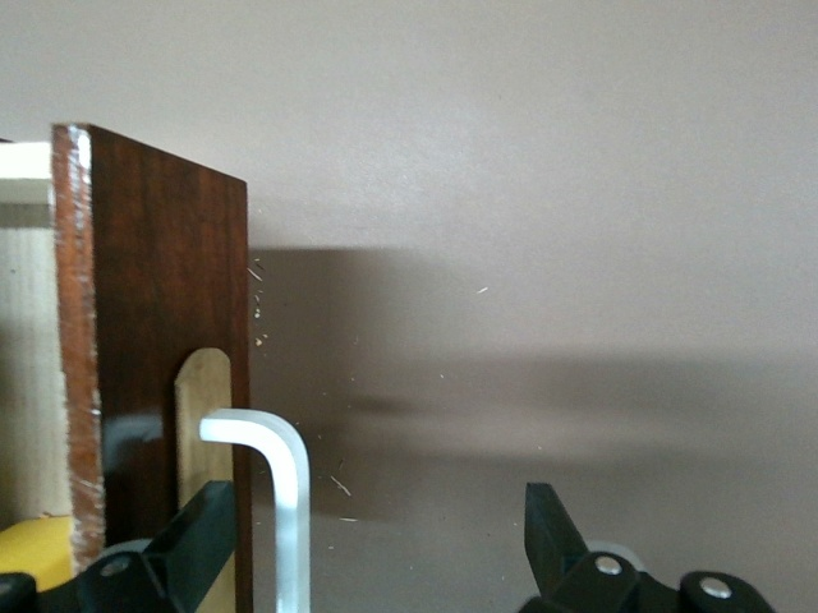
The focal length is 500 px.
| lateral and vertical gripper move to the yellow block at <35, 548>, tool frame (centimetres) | left by 14.7, down by 4.0 |
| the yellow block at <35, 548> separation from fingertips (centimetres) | 15.7 |
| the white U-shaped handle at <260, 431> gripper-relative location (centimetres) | left by 3.7, up by 2.7, back by 1.0 |
